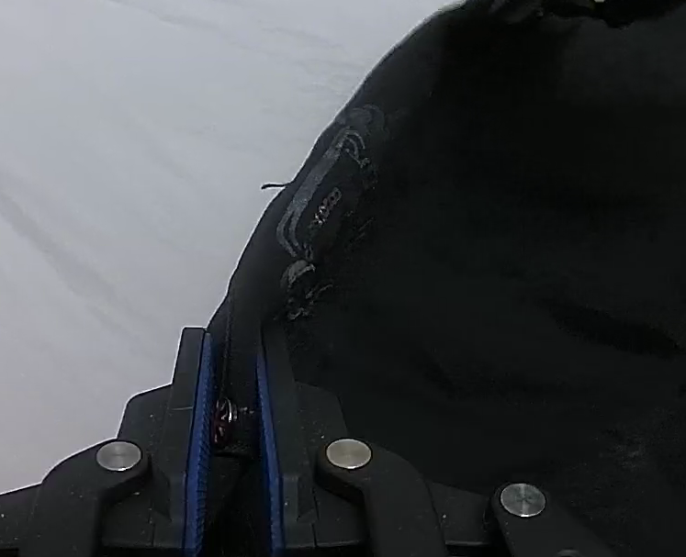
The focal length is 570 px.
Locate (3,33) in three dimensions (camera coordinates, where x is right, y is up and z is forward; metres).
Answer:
(-0.236, 0.170, 0.321)

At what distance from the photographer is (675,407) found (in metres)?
0.209

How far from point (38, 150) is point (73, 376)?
13.7cm

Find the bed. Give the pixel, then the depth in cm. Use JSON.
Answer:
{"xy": [62, 85], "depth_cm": 30.1}

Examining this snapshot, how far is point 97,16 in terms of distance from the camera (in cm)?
33.7

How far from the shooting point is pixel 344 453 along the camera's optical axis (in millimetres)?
83

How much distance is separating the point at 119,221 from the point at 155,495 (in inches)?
8.35

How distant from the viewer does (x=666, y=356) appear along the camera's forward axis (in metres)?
0.220

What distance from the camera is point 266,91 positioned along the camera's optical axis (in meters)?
0.315

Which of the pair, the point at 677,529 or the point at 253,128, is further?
the point at 253,128

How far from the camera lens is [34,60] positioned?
0.310 meters

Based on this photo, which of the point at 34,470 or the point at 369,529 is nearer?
the point at 369,529

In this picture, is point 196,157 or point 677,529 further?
point 196,157

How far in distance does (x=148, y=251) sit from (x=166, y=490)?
196 mm

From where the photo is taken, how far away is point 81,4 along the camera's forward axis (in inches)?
13.50

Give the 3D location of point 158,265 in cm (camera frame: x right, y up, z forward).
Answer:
(-8.4, 0.5, 25.2)

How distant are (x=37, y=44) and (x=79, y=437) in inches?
10.54

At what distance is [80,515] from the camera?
0.066 metres

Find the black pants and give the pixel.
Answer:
(540,269)
